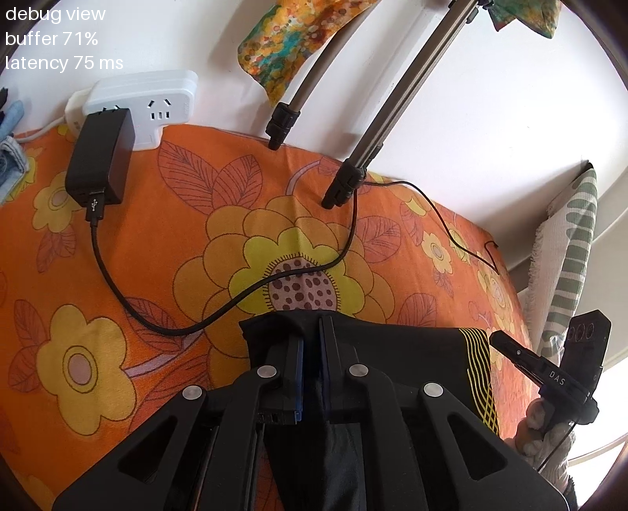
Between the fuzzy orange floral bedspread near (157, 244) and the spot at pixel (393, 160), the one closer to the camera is the fuzzy orange floral bedspread near (157, 244).
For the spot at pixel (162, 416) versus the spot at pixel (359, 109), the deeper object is the spot at pixel (359, 109).
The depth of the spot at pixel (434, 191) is 36.1 centimetres.
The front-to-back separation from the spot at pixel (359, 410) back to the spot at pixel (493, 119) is 16.1 centimetres.
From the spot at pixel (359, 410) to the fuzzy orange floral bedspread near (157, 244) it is 14.8 centimetres.
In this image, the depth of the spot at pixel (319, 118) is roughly 23.3 centimetres.
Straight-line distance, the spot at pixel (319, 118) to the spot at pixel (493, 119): 25.7 centimetres.
